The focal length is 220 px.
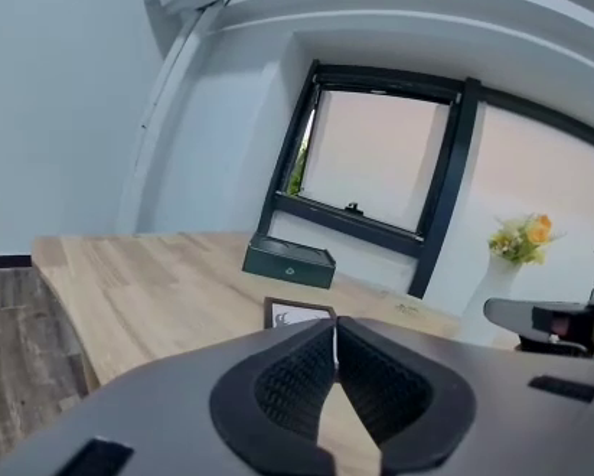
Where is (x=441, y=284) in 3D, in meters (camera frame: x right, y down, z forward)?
(0.683, 0.241, 0.892)

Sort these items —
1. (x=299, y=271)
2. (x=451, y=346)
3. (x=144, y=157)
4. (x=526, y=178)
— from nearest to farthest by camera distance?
(x=451, y=346), (x=299, y=271), (x=526, y=178), (x=144, y=157)

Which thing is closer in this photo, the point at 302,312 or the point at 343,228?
the point at 302,312

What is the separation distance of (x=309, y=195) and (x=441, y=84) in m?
1.004

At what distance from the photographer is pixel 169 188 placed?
1.338m

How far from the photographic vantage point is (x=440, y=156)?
0.821 metres

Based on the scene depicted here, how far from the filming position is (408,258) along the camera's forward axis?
0.970 meters

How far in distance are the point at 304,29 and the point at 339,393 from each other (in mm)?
1382

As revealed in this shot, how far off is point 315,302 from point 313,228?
72.5 cm

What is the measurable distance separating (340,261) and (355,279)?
40.3 cm

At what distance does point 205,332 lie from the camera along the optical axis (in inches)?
12.66

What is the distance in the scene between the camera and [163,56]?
1.198 m

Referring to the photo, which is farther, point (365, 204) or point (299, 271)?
point (365, 204)

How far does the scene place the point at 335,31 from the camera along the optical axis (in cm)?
75.8

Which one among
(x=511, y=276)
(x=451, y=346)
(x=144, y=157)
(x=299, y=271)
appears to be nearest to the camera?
(x=451, y=346)

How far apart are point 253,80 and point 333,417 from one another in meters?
1.320

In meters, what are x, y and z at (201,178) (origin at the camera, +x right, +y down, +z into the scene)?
(-0.539, -0.322, 1.159)

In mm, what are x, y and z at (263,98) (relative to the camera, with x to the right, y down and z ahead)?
(-184, -668, 940)

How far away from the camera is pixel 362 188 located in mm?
1202

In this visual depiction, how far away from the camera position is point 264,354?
8.1 cm

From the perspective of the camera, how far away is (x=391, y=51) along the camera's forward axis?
0.760 meters

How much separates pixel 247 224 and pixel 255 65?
0.872 meters
